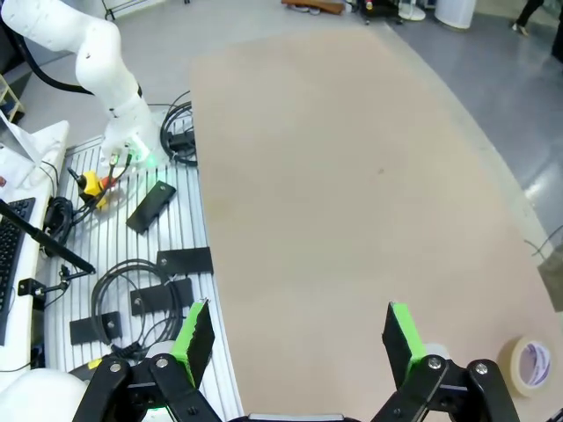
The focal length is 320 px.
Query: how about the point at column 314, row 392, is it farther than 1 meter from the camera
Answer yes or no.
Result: no
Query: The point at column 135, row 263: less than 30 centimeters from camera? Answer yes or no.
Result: no
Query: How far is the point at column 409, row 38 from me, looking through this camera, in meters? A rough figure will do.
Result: Around 2.28 meters.
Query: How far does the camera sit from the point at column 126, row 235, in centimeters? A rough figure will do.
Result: Estimated at 75 centimeters.
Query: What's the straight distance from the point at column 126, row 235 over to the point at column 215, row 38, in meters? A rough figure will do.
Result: They're about 2.28 meters apart.
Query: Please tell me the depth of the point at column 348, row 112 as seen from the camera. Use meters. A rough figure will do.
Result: That's 0.70 meters.
